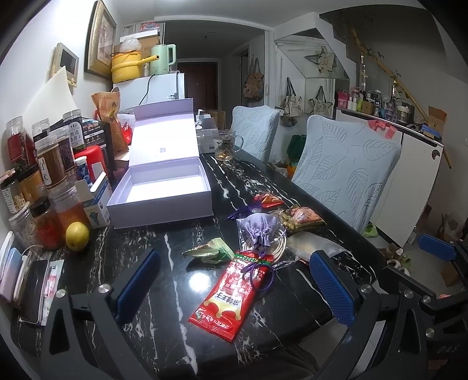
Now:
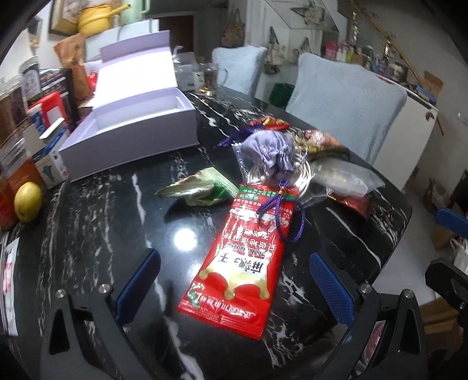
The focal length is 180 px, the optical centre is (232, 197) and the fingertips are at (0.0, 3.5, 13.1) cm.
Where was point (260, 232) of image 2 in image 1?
[242, 283]
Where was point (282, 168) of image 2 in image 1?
[262, 244]
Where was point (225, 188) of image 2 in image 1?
[226, 253]
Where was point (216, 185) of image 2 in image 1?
[220, 251]
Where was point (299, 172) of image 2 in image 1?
[278, 244]
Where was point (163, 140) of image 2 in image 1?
[187, 211]
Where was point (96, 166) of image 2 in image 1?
[135, 223]
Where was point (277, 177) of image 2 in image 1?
[259, 249]
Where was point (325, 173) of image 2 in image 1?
[297, 245]
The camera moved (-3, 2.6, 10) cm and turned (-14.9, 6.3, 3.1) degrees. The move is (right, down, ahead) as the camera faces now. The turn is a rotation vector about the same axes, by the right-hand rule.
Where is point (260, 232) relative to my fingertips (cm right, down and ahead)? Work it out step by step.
Match in image 1: (242, 283)
Lens distortion: small
Corrected for the turn = (242, 283) rotated by (14.9, -6.3, -3.1) degrees = (225, 231)
Shift in x = 225 - 260 = -35 px
Pixels from centre = 225 - 232 = -7 px
Depth = (focal length * move right - pixels from centre * move ahead) / shift = (180 * (-3) - (-7) * 10) / (-35) = (-540 - (-70)) / (-35) = -470 / (-35) = 13.4 cm
Right of the camera = (x - centre x) * depth / focal length = (260 - 232) * 13.4 / 180 = 2.1 cm
Down from the camera = (y - centre y) * depth / focal length = (232 - 197) * 13.4 / 180 = 2.6 cm
From the fingertips = (right, down, depth) - fingertips = (2.1, 2.6, 13.4) - (0.0, 3.5, 13.1) = (2.1, -0.9, 0.3) cm
Is that point where the fingertips would close? maybe
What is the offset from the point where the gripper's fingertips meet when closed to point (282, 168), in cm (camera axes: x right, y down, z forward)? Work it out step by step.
Match in image 1: (262, 244)
Lens distortion: small
Corrected for the turn = (262, 244) rotated by (14.9, -6.3, -3.1) degrees = (242, 195)
Shift in x = 242 - 282 = -40 px
Pixels from centre = 242 - 232 = 10 px
Depth = (focal length * move right - pixels from centre * move ahead) / shift = (180 * (-3) - 10 * 10) / (-40) = (-540 - 100) / (-40) = -640 / (-40) = 16.0 cm
Right of the camera ~ 4.6 cm
Down from the camera ~ -2.7 cm
From the fingertips = (right, down, depth) - fingertips = (4.6, -2.7, 16.0) - (0.0, 3.5, 13.1) = (4.6, -6.2, 2.9) cm
Is that point where the fingertips would close? no
